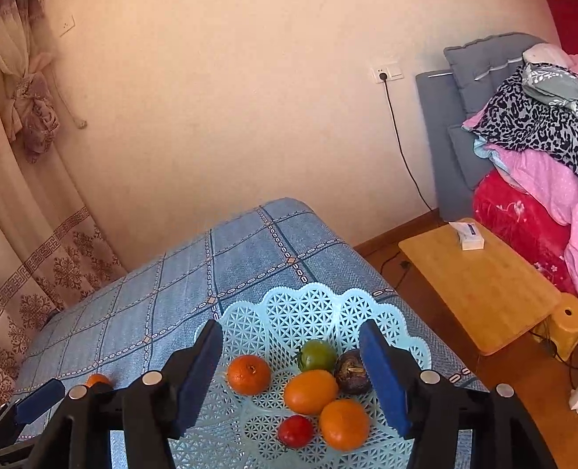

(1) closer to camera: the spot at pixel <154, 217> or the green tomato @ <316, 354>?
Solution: The green tomato @ <316, 354> is nearer.
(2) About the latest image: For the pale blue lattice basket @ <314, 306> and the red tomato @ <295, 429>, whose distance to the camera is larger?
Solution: My answer is the pale blue lattice basket.
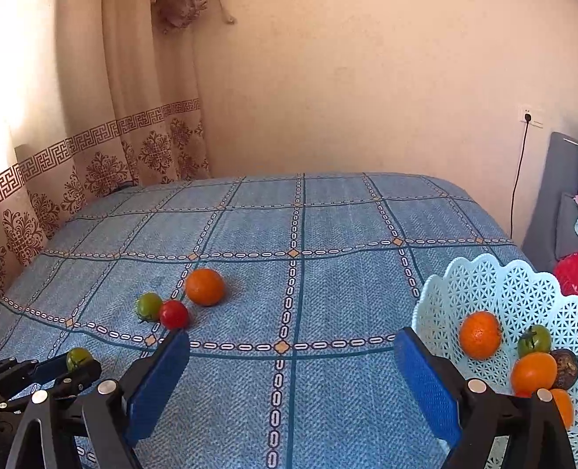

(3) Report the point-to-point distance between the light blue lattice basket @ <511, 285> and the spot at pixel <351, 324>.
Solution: The distance is about 16.1 centimeters.
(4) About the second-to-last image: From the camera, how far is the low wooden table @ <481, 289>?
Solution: Its depth is about 69.0 centimeters.
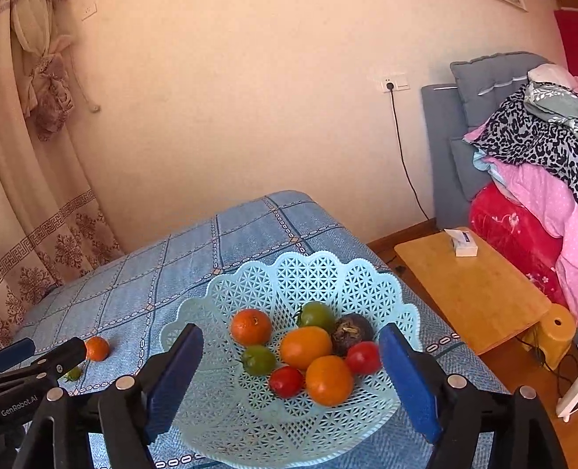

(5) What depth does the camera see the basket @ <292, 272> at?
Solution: Approximately 28.8 centimeters.
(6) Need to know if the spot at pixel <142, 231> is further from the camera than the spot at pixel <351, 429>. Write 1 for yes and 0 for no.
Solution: 1
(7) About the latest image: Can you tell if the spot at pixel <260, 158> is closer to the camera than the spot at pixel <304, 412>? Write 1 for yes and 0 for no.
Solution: 0
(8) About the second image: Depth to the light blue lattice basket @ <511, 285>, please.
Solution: Depth: 18.5 centimeters.
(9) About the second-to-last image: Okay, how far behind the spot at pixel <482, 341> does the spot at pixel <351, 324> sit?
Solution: 7.3 centimeters.
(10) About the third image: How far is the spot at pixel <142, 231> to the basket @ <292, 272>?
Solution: It's about 115.3 centimeters.
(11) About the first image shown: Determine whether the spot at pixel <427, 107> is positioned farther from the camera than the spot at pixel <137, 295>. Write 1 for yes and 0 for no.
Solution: 1
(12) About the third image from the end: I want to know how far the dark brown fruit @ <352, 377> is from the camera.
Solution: Somewhere near 18.1 centimeters.
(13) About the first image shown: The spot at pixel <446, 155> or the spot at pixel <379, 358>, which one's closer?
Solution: It looks like the spot at pixel <379, 358> is nearer.
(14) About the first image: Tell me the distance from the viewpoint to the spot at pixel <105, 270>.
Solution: Roughly 107.6 centimeters.
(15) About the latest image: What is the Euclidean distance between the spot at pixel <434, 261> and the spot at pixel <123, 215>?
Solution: About 137.9 centimeters, straight-line.
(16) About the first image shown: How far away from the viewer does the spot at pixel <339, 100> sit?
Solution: Approximately 112.0 centimeters.
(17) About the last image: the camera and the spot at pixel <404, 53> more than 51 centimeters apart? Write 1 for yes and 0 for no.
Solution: 1
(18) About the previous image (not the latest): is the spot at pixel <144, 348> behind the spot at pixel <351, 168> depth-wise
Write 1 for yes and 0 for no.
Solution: 0
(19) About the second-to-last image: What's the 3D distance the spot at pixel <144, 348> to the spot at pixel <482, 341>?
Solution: Roughly 28.9 centimeters in a straight line.
